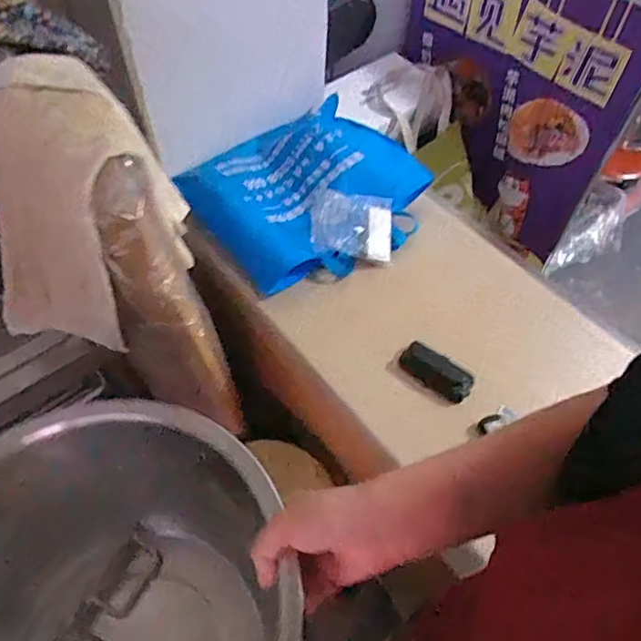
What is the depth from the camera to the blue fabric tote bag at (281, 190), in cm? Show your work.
Edges: (222, 247), (406, 150)
Real span parallel to the image plane ~ 38.8 cm
Span in pixels = sqrt((406 - 222)**2 + (247 - 150)**2) = 208 px
Focal length ~ 540 px
Distance from the camera = focal length * real span / span in pixels = 540 * 38.8 / 208 = 100.7 cm
